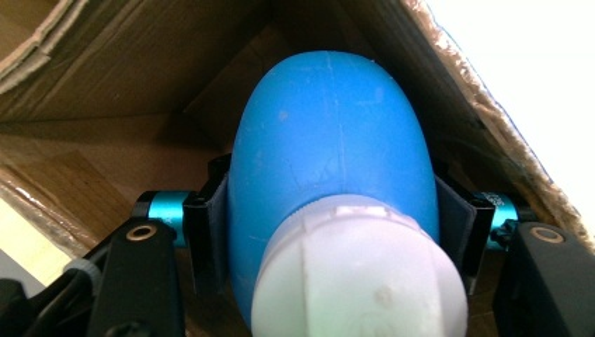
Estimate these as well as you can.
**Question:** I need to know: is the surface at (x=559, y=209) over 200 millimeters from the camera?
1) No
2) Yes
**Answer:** 1) No

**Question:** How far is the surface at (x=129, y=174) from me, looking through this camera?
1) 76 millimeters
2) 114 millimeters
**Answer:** 2) 114 millimeters

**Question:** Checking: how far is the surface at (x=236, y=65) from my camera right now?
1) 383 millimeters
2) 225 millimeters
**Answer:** 2) 225 millimeters

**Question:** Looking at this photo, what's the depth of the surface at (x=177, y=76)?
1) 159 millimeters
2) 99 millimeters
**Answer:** 1) 159 millimeters

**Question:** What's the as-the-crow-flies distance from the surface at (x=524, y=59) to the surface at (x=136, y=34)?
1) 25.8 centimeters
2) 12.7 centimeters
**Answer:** 1) 25.8 centimeters

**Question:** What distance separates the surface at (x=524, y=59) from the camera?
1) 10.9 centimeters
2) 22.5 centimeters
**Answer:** 2) 22.5 centimeters

